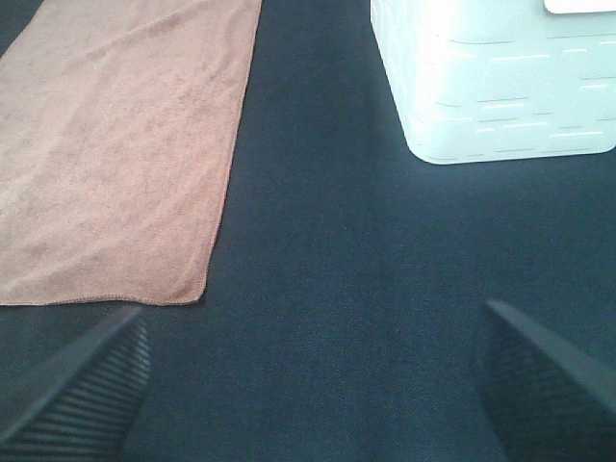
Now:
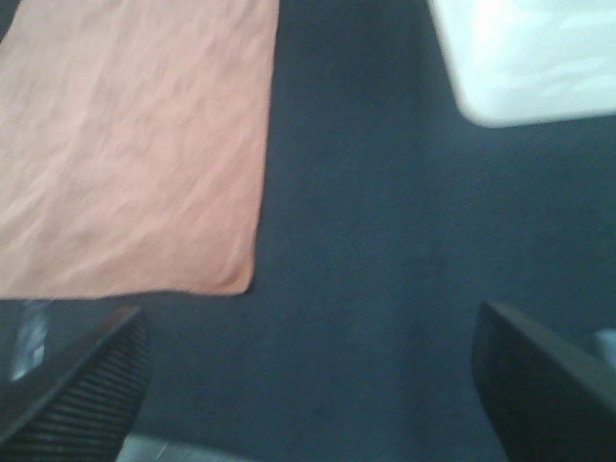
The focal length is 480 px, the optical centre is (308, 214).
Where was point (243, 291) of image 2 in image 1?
[195, 301]
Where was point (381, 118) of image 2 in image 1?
[337, 157]
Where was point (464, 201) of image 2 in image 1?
[411, 227]
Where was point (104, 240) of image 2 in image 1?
[57, 252]
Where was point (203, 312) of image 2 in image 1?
[152, 322]
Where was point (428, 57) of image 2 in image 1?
[379, 112]
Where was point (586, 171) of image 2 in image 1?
[518, 205]
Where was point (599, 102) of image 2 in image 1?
[525, 147]
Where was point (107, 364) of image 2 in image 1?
on the gripper
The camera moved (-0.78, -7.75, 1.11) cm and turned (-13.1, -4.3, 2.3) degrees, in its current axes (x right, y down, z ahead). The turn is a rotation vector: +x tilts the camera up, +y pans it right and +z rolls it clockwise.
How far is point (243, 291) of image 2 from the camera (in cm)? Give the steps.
Match in image 1: (195, 301)
Lens distortion: small
Without the rotation = (195, 301) rotated by (13.1, 4.3, -2.3) degrees = (235, 193)
Parallax in y = 193 − 291 = -98 px
Pixels from centre = 193 − 214 = -21 px
Depth = (focal length × move down − pixels from centre × move ahead) / parallax = (480 × (-7.75) − (-21) × 1.11) / (-98) = (-3720 − (-23.31)) / (-98) = -3696.69 / (-98) = 37.7 cm
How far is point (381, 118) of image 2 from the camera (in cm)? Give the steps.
Match in image 1: (337, 157)
Lens distortion: small
Without the rotation = (337, 157) rotated by (13.1, 4.3, -2.3) degrees = (371, 38)
Parallax in y = 38 − 118 = -80 px
Pixels from centre = 38 − 214 = -176 px
Depth = (focal length × move down − pixels from centre × move ahead) / parallax = (480 × (-7.75) − (-176) × 1.11) / (-80) = (-3720 − (-195.36)) / (-80) = -3524.64 / (-80) = 44.1 cm
